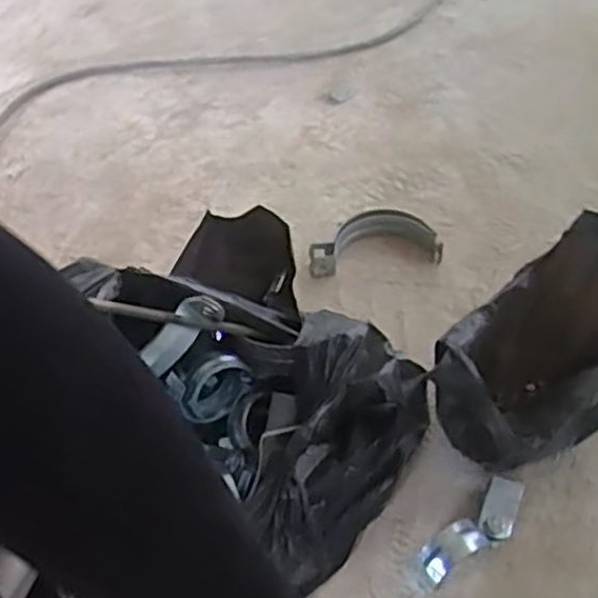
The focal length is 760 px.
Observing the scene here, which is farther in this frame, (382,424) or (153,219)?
(153,219)

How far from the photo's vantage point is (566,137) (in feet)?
2.791

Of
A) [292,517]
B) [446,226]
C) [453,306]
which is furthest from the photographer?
[446,226]

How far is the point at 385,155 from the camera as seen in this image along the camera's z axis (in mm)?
831

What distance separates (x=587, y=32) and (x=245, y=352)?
2.285 feet

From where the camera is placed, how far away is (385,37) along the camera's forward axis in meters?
1.008

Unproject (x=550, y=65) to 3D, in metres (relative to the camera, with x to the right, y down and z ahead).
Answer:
(0.308, -0.284, 0.965)

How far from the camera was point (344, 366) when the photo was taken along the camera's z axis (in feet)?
1.771

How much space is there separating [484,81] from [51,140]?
1.719 feet

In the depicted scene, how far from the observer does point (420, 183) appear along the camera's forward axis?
813mm

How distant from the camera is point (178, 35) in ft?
3.371

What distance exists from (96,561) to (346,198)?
0.561 meters

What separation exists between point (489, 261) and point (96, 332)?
0.513m

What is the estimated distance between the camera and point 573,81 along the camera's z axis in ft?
3.014

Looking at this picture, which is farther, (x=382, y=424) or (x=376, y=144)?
(x=376, y=144)

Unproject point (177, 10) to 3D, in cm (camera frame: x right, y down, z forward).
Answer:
(-16.6, -39.0, 106.6)

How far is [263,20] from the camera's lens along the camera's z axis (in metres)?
1.130

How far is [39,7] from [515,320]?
90.6 cm

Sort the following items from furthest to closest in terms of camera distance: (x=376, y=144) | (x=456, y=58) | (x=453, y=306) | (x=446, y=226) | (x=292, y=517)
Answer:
(x=456, y=58) > (x=376, y=144) > (x=446, y=226) > (x=453, y=306) > (x=292, y=517)

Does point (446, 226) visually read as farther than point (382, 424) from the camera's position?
Yes

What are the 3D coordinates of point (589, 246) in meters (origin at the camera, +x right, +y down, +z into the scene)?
(0.194, -0.034, 0.514)

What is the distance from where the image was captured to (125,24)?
3.625ft

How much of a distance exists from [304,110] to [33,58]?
1.279 ft
